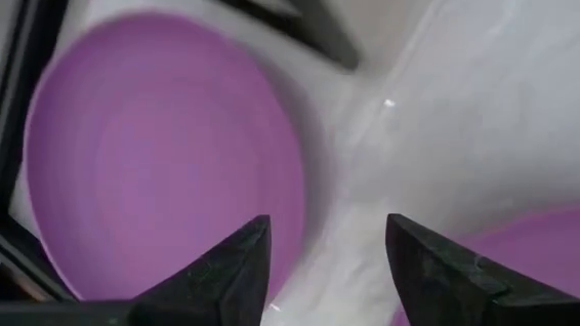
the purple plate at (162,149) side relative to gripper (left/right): Left.
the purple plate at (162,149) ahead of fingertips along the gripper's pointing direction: 0.11 m.
